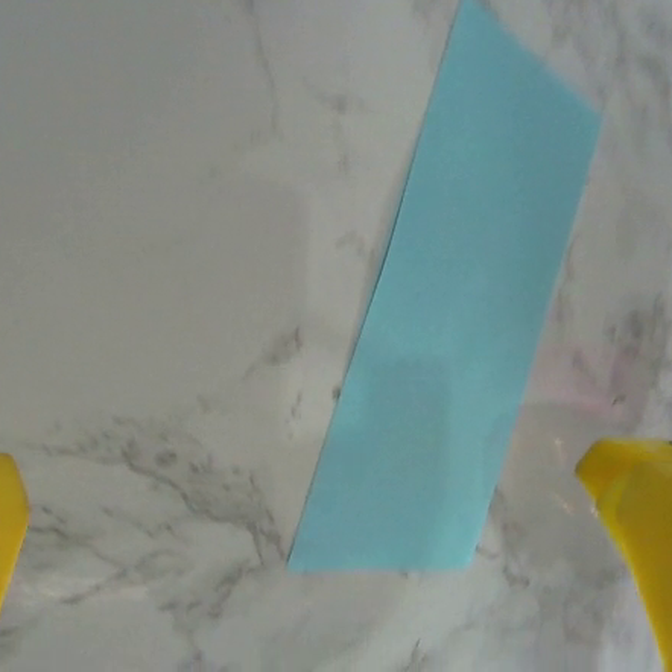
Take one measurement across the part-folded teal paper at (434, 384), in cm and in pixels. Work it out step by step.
Real size ≈ 19.7 cm
Opposite edges: (378, 567), (535, 58)
Size in the image = sqrt((535 - 378)^2 + (567 - 58)^2) = 533 px
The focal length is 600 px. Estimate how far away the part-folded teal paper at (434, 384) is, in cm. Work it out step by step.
Depth = focal length * real size / size in the image = 600 * 19.7 / 533 = 22.2 cm
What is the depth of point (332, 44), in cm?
16.4
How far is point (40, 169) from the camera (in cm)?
12.5
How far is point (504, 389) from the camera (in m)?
0.246
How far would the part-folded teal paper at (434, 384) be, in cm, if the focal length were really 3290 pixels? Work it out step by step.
Depth = focal length * real size / size in the image = 3290 * 19.7 / 533 = 121.6 cm
